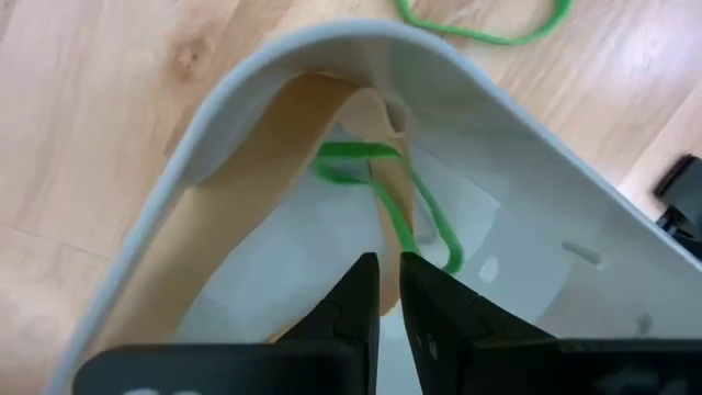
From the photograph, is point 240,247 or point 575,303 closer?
point 240,247

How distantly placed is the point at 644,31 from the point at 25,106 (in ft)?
0.74

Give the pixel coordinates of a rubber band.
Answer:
[386,196]

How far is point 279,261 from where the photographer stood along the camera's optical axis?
0.14m

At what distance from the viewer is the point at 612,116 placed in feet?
0.53

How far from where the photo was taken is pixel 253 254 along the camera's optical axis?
13.9cm

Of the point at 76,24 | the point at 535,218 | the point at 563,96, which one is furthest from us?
the point at 535,218

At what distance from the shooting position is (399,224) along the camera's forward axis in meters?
0.15

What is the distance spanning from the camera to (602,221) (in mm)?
173

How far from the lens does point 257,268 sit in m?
0.14

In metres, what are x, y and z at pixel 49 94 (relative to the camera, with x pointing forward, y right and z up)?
(0.101, -0.087, 0.031)

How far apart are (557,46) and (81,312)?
206mm

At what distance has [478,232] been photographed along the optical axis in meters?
0.17

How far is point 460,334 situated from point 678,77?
0.608 feet

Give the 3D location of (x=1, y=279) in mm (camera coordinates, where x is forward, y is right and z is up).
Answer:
(114, -114, -25)

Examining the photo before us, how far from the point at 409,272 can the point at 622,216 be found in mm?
144

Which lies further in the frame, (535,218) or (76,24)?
(535,218)

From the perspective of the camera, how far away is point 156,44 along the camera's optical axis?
4.08 inches
